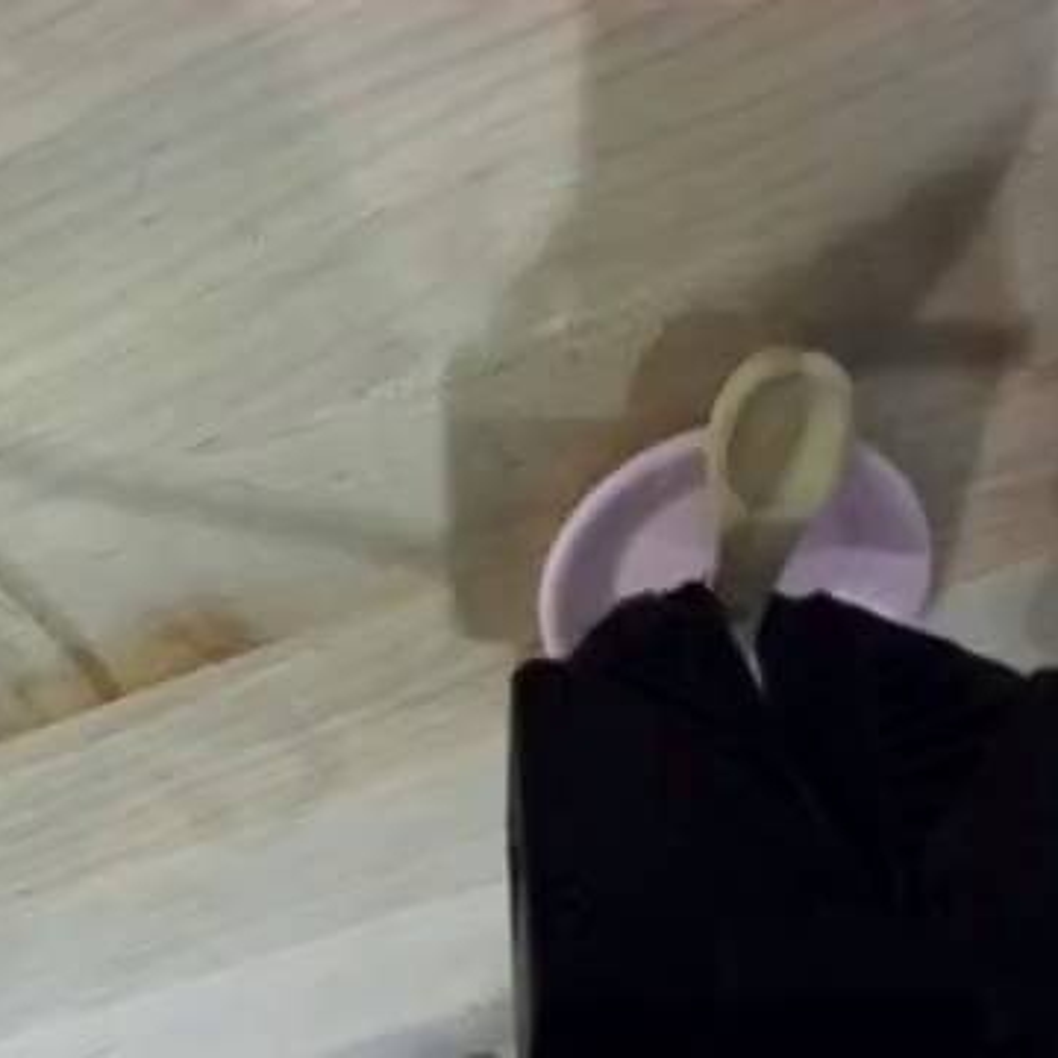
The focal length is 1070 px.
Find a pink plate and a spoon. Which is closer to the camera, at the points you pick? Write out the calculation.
Pink plate: at (636, 533), depth ≈ 21.3 cm
Spoon: at (780, 436), depth ≈ 18.9 cm
Compare the depths: 18.9 < 21.3
Answer: spoon
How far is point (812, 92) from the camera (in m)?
0.18
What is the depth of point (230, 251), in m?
0.18
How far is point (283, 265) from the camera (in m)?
0.19
